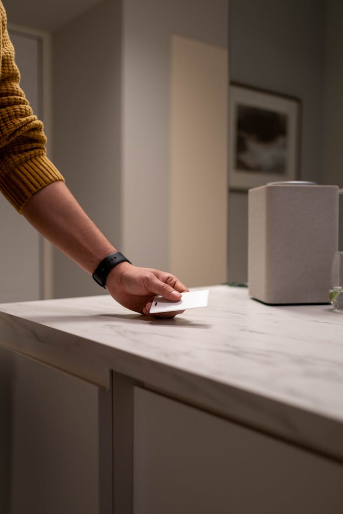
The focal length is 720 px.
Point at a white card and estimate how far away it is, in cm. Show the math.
Location: (181, 303)
Edge pixels: (150, 308), (207, 297)
Size in pixels = sqrt((207 - 150)^2 + (308 - 297)^2) = 58 px
Real size ≈ 8.4 cm
Distance = focal length * real size / size in pixels = 720 * 8.4 / 58 = 104.3 cm
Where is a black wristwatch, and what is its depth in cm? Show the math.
Location: (108, 267)
Edge pixels: (95, 280), (121, 253)
Size in pixels = sqrt((121 - 95)^2 + (280 - 253)^2) = 37 px
Real size ≈ 5.9 cm
Distance = focal length * real size / size in pixels = 720 * 5.9 / 37 = 114.8 cm
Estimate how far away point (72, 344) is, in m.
0.948
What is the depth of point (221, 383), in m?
0.770
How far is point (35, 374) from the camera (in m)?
1.028
